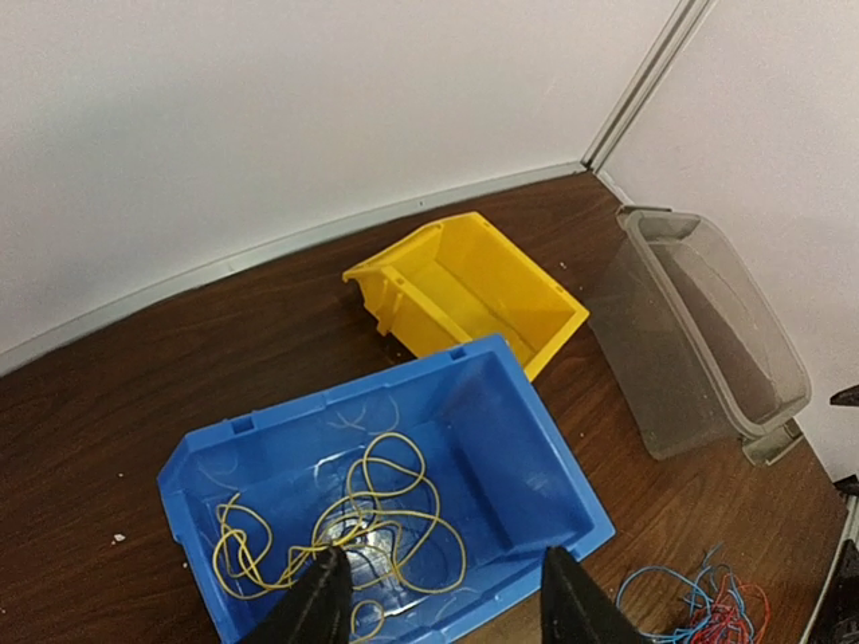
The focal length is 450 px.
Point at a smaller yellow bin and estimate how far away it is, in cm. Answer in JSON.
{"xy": [454, 282], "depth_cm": 45.7}
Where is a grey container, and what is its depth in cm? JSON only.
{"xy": [705, 362], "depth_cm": 32.5}
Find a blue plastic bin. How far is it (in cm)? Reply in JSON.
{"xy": [517, 497], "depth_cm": 30.7}
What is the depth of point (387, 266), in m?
0.345
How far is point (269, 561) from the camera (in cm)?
27.5
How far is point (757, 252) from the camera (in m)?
0.552
